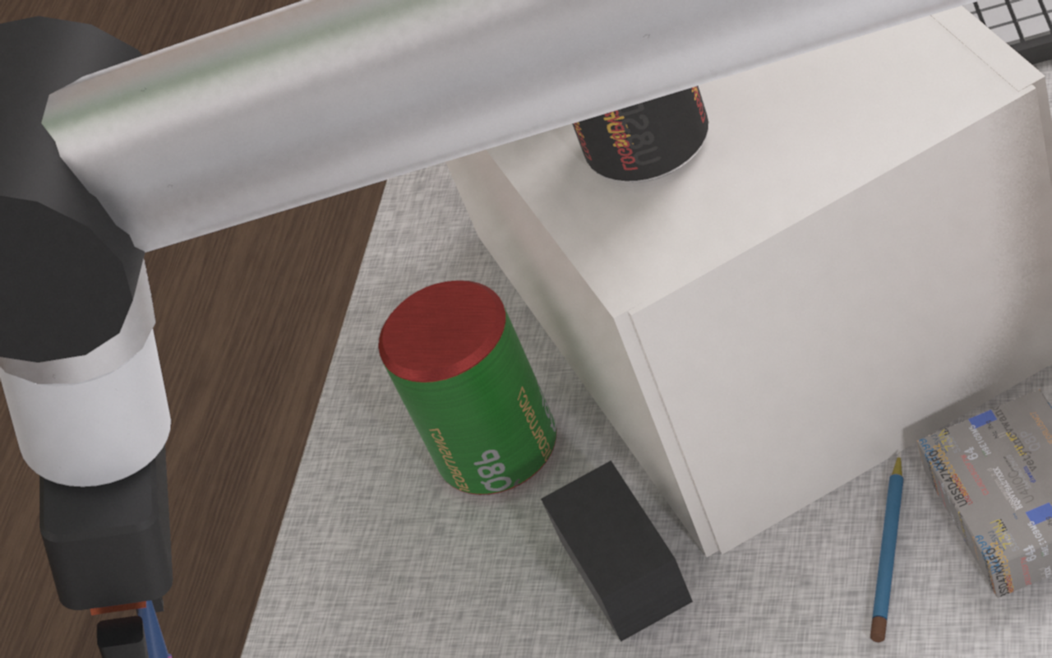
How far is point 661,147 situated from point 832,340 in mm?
134

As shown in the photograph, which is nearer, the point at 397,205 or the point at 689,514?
the point at 689,514

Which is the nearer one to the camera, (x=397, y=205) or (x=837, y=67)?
(x=837, y=67)

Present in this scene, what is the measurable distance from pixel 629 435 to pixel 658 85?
51.2cm

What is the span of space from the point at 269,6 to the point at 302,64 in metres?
2.469

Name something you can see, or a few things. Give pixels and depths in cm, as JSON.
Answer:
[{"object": "block", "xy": [617, 550], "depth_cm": 110.1}, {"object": "pen", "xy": [887, 553], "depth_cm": 108.9}]

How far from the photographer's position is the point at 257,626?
1.191 m

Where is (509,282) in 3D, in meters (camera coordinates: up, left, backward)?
(0.029, 0.010, -1.319)

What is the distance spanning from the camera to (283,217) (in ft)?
9.125

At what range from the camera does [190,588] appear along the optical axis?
2.388 m

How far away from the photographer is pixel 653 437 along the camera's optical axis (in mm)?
1081

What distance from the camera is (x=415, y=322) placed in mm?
1158

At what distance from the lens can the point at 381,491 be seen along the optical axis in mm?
1232

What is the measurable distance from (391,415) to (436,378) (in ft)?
0.486

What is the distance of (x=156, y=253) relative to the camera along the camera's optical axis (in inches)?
110.55

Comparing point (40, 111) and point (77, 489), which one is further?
point (77, 489)

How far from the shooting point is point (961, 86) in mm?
1032

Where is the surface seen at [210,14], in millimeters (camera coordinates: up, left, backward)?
(473, 474, -3150)
